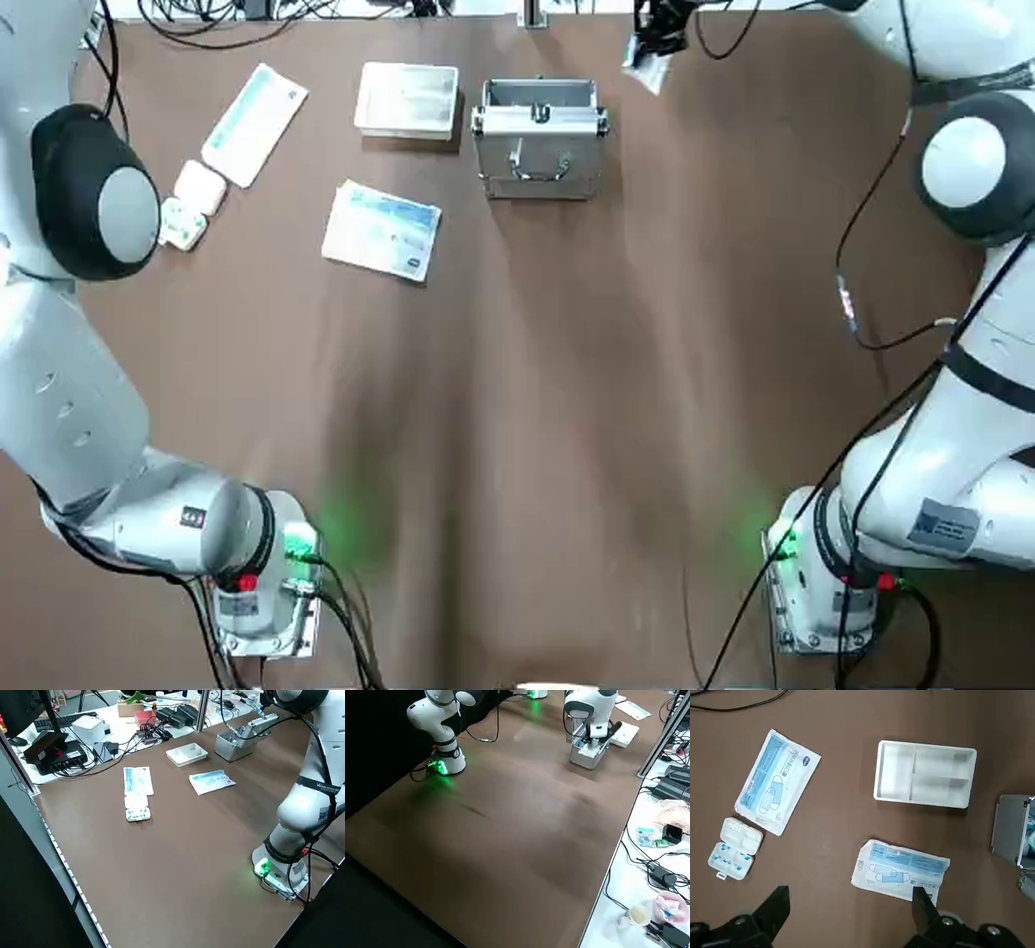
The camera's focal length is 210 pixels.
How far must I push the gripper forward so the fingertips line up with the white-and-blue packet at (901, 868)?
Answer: That'd be 396 mm.
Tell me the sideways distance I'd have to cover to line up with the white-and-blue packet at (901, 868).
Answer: Looks like 104 mm right.
